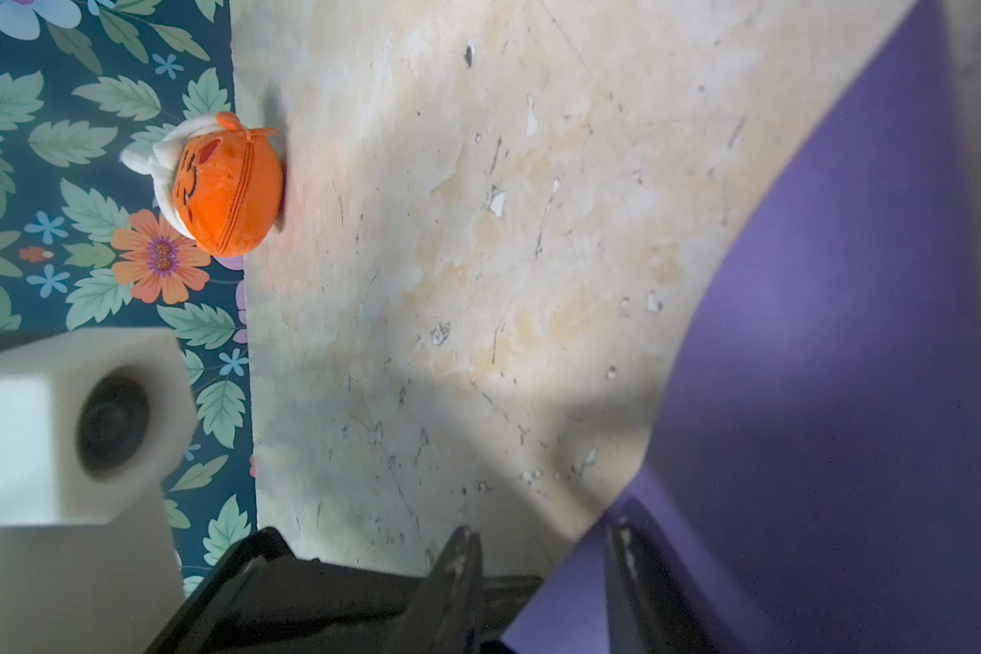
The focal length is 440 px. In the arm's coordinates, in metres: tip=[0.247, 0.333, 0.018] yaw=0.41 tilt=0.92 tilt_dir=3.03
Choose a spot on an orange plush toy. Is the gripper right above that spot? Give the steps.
Orange plush toy: pixel (212, 166)
Where the gripper would land: (573, 529)
Error right in the image ≈ -0.287 m
Error up in the image ≈ 0.118 m
Image right, in the arm's axes = (cos(yaw), sin(yaw)) = (cos(0.41), sin(0.41)) = (0.917, 0.399)
Image up, in the arm's axes = (-sin(yaw), cos(yaw)) = (-0.399, 0.917)
Move = error right · image right + error up · image up = -0.287 · (0.917, 0.399) + 0.118 · (-0.399, 0.917) = (-0.310, -0.006) m
Goal = tip + move = (0.247, 0.333) + (-0.310, -0.006) = (-0.063, 0.327) m
Length of the move = √((-0.310)² + (-0.006)²) = 0.310 m
Lined up (within 0.02 m)? 0.310 ≥ 0.02, so no
